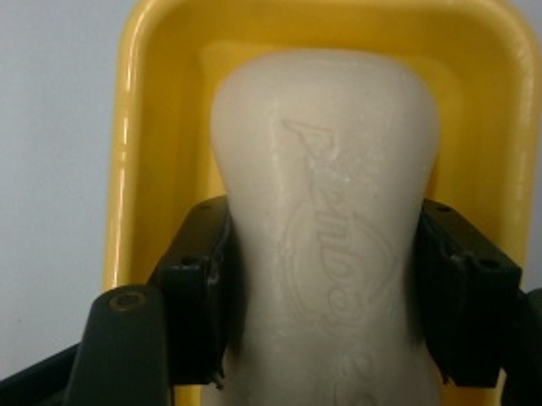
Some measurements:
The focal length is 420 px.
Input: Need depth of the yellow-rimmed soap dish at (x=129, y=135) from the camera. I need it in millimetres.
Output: roughly 97 millimetres
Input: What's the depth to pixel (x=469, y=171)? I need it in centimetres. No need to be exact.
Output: roughly 10 centimetres
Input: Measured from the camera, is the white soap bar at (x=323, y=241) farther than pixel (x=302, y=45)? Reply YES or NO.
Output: NO
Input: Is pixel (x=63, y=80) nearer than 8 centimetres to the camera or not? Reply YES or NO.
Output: NO
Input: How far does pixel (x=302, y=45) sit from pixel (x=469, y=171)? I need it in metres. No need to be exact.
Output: roughly 0.05 metres
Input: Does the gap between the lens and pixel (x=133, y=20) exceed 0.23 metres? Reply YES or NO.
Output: NO
